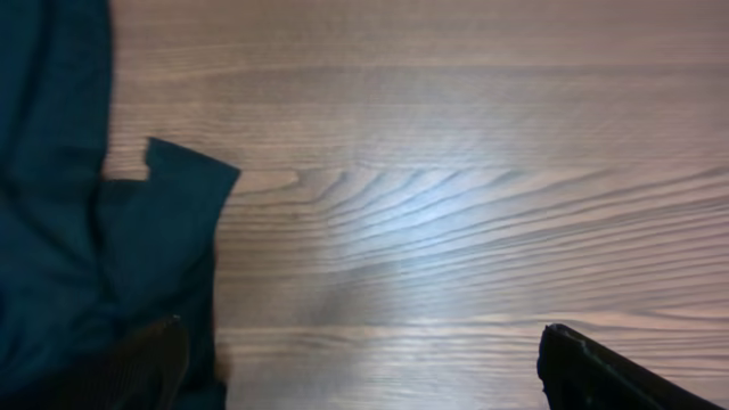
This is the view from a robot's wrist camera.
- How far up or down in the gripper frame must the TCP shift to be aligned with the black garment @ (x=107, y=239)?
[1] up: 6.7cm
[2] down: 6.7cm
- 2
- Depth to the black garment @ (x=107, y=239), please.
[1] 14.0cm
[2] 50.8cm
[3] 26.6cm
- 3
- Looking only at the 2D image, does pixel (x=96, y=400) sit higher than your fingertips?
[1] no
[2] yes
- 1
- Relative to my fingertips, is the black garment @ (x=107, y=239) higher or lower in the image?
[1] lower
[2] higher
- 2
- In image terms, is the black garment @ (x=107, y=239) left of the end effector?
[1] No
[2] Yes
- 2
